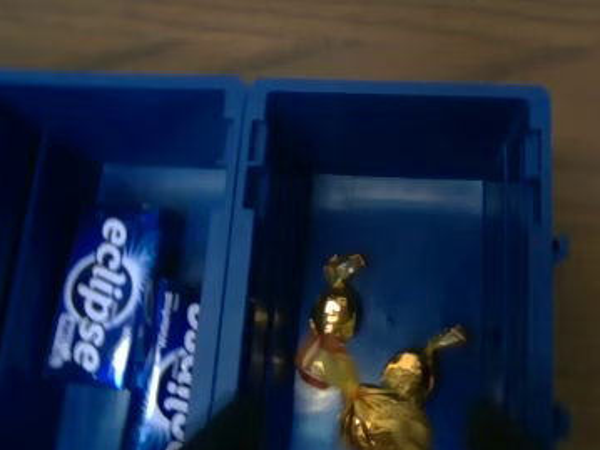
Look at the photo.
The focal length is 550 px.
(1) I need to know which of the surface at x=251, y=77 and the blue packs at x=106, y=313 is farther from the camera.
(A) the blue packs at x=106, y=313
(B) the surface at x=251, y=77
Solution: B
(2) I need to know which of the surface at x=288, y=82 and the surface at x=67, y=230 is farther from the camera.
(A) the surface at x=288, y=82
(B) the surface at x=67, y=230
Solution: B
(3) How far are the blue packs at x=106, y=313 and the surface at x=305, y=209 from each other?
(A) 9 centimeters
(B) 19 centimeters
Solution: A
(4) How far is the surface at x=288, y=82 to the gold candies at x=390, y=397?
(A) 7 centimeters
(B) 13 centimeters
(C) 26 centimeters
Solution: B
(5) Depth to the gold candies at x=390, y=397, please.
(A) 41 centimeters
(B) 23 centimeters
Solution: B
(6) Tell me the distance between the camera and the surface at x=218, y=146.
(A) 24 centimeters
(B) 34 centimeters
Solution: A
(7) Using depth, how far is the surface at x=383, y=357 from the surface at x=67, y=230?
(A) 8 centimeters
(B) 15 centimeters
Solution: B
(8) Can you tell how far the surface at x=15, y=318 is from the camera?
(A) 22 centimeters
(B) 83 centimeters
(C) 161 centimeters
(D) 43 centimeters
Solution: A
